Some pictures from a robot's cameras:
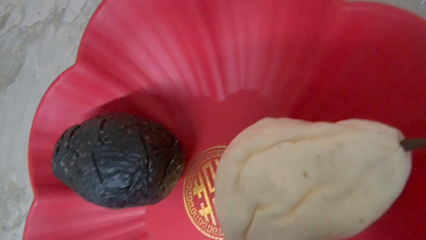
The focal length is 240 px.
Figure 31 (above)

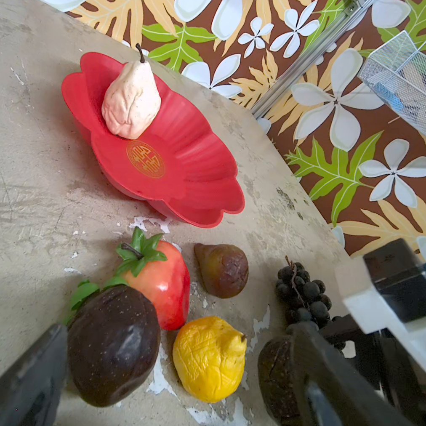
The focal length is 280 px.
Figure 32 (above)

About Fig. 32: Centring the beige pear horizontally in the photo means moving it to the right.
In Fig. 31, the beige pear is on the right.
